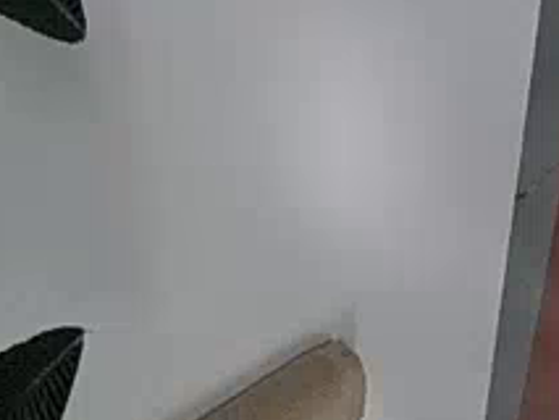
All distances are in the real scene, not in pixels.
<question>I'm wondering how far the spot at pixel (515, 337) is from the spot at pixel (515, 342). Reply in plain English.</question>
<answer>The actual distance between the spot at pixel (515, 342) and the spot at pixel (515, 337) is close to 5 cm.</answer>
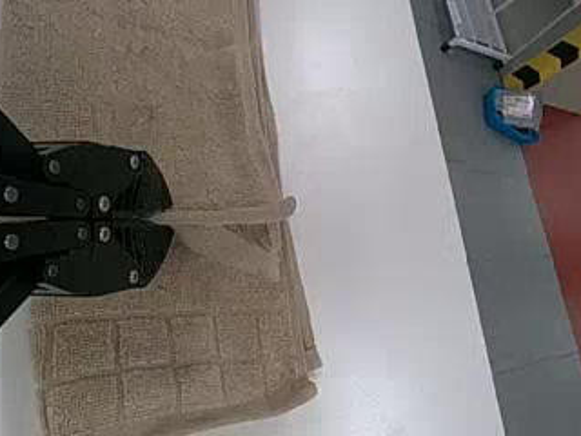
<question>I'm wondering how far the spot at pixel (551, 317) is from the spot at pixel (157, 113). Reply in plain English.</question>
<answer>The actual distance between the spot at pixel (157, 113) and the spot at pixel (551, 317) is close to 193 cm.</answer>
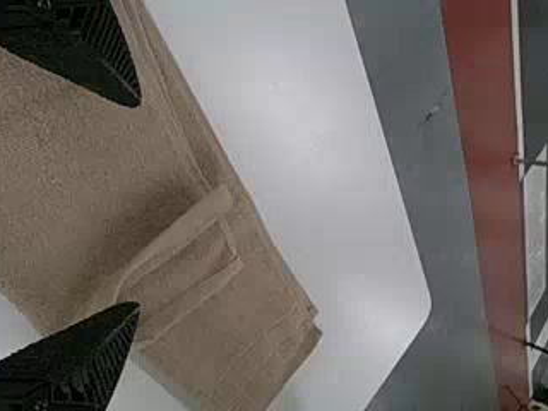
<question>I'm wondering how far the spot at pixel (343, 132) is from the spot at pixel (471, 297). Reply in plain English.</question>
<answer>The actual distance between the spot at pixel (471, 297) and the spot at pixel (343, 132) is close to 316 cm.</answer>
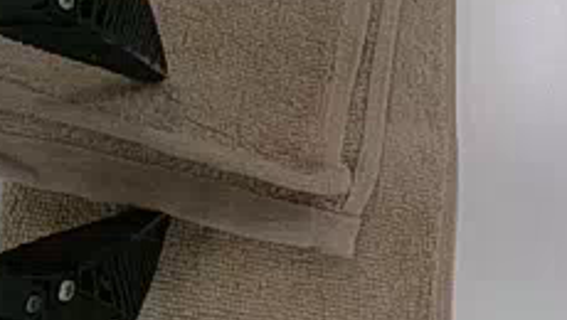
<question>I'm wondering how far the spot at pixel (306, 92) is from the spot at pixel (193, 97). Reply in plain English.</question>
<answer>The actual distance between the spot at pixel (193, 97) and the spot at pixel (306, 92) is close to 4 cm.</answer>
